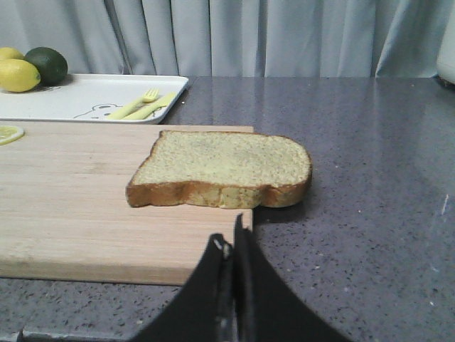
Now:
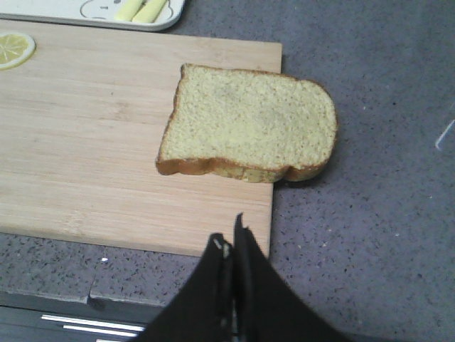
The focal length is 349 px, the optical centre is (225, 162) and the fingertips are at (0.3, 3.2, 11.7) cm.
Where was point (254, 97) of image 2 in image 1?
[229, 145]
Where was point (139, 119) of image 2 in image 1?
[114, 172]
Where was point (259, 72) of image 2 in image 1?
[232, 132]
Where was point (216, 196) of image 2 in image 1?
[190, 220]
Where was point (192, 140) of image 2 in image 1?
[166, 172]
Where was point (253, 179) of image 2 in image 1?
[230, 202]
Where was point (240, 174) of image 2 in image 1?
[216, 198]
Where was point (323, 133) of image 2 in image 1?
[297, 165]
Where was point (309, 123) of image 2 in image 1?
[283, 159]
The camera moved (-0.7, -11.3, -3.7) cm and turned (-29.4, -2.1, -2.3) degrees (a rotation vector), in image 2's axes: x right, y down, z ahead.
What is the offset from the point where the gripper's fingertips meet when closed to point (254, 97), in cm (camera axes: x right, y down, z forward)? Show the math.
In image 1: (229, 145)
Lens distortion: small
With the camera's turn undone = (229, 145) rotated by (29.4, 2.1, 2.3) degrees = (249, -57)
Disparity in y = -57 − 97 = -154 px
Pixels from centre = -57 − 162 = -219 px
Depth = (focal length × move down − pixels from centre × move ahead) ÷ disparity = (349 × (-11.3) − (-219) × (-3.7)) ÷ (-154) = (-3943.7 − 810.3) ÷ (-154) = -4754 ÷ (-154) = 30.9 cm
Right of the camera = (x − centre x) × depth ÷ focal length = (254 − 225) × 30.9 ÷ 349 = 2.6 cm
Down from the camera = (y − centre y) × depth ÷ focal length = (97 − 162) × 30.9 ÷ 349 = -5.8 cm
From the fingertips = (right, down, depth) − fingertips = (2.6, -5.8, 30.9) − (0.3, 3.2, 11.7) = (2.3, -9.0, 19.2) cm
If I closed now, would that point be between the fingertips? no
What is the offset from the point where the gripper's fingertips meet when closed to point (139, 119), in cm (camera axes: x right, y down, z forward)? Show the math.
In image 1: (114, 172)
Lens distortion: small
With the camera's turn undone = (114, 172) rotated by (29.4, 2.1, 2.3) degrees = (118, -26)
Disparity in y = -26 − 119 = -145 px
Pixels from centre = -26 − 162 = -188 px
Depth = (focal length × move down − pixels from centre × move ahead) ÷ disparity = (349 × (-11.3) − (-188) × (-3.7)) ÷ (-145) = (-3943.7 − 695.6) ÷ (-145) = -4639.3 ÷ (-145) = 32.0 cm
Right of the camera = (x − centre x) × depth ÷ focal length = (139 − 225) × 32.0 ÷ 349 = -7.9 cm
Down from the camera = (y − centre y) × depth ÷ focal length = (119 − 162) × 32.0 ÷ 349 = -3.9 cm
From the fingertips = (right, down, depth) − fingertips = (-7.9, -3.9, 32.0) − (0.3, 3.2, 11.7) = (-8.2, -7.1, 20.3) cm
If I closed now, would that point be between the fingertips? no
